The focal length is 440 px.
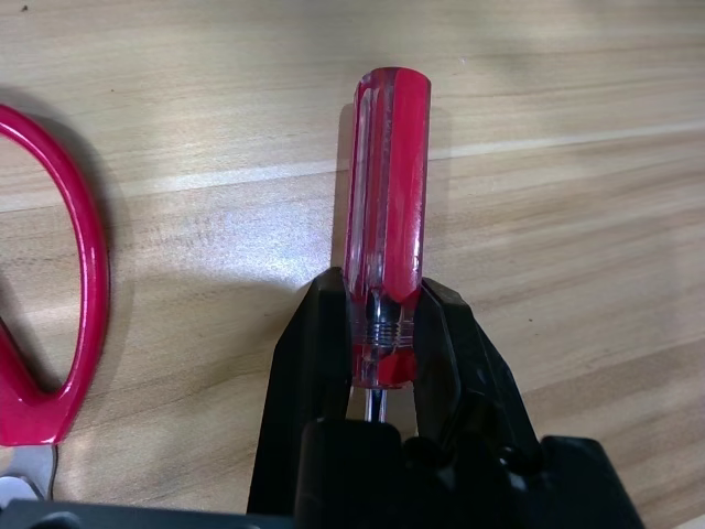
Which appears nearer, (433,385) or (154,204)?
(433,385)

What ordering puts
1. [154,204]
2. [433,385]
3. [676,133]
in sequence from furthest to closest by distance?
[676,133] → [154,204] → [433,385]

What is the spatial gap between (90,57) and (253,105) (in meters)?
0.04

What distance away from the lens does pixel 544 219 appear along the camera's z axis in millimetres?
137

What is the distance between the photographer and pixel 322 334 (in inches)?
3.27

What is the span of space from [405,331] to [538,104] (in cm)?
9.4

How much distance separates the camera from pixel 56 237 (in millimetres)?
109

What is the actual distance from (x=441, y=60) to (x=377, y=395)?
106 millimetres

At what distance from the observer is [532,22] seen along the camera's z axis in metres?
0.15

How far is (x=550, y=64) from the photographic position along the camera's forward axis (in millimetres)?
148

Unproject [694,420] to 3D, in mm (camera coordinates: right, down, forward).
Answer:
(110, 48, 136)

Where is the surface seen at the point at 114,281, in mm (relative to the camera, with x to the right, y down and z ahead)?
(-60, 3, 111)

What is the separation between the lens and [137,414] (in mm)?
106

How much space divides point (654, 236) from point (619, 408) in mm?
59

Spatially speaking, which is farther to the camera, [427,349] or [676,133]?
[676,133]

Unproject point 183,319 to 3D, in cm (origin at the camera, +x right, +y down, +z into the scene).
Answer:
(-4.3, 1.3, 11.2)

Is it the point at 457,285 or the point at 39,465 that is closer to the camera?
the point at 39,465

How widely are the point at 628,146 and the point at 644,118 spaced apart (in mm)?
14

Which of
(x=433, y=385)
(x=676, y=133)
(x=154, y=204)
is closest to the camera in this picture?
(x=433, y=385)

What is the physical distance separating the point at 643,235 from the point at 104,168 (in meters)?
0.17

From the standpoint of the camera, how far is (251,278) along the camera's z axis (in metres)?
0.12

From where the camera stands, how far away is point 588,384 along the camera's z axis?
13.1cm

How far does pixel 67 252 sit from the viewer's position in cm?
10.9
